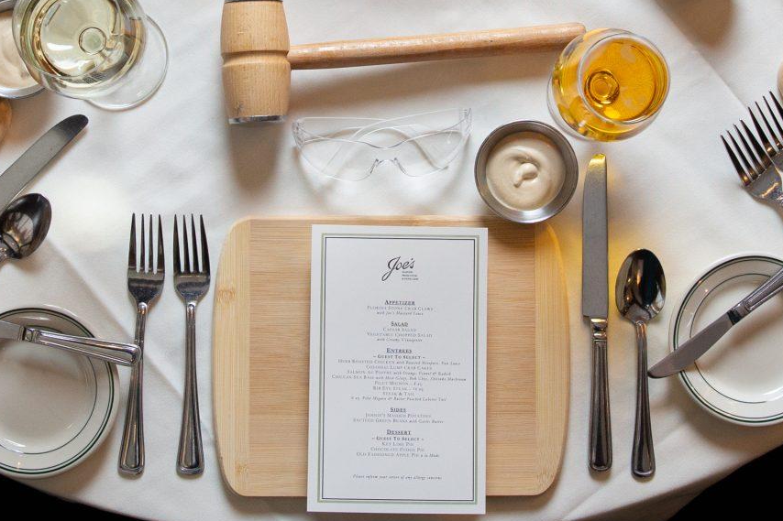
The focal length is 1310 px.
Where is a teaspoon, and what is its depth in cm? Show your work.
Position in the image: (640, 313)
Edges: (643, 249), (643, 477)
Span in the image = 477 - 249 = 228 px
Real span ~ 17.5 cm
Depth = focal length * real span / span in the image = 1310 * 17.5 / 228 = 100.5 cm
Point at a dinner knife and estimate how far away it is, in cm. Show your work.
Position in the image: (598, 308)
Edges: (595, 155), (601, 469)
Span in the image = sqrt((601 - 595)**2 + (469 - 155)**2) = 314 px
Real span ~ 24.1 cm
Depth = focal length * real span / span in the image = 1310 * 24.1 / 314 = 100.5 cm
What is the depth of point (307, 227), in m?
1.019
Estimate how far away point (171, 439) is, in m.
1.007
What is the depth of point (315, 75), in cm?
104.6
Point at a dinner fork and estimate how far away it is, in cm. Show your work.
Position in the image: (143, 300)
Edges: (128, 473), (148, 218)
Span in the image = sqrt((148 - 128)**2 + (473 - 218)**2) = 256 px
Real span ~ 20.0 cm
Depth = focal length * real span / span in the image = 1310 * 20.0 / 256 = 102.3 cm
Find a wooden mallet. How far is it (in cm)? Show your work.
Position in the image: (278, 59)
Edges: (225, 61), (583, 32)
Span in the image = sqrt((583 - 225)**2 + (61 - 32)**2) = 359 px
Real span ~ 27.4 cm
Depth = focal length * real span / span in the image = 1310 * 27.4 / 359 = 100.0 cm
